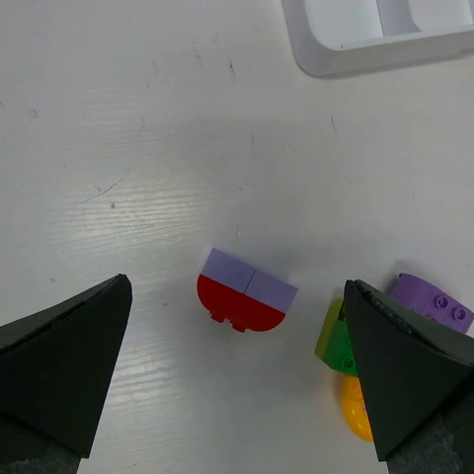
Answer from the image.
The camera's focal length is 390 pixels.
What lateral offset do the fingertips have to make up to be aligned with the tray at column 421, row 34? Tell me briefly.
0.121 meters right to line up with the tray at column 421, row 34.
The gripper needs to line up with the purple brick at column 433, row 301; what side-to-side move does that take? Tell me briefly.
My estimate is 0.132 meters right.
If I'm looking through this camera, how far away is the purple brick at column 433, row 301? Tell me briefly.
About 0.268 meters from the camera.
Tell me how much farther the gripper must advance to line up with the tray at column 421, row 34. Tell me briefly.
Around 0.198 meters to go.
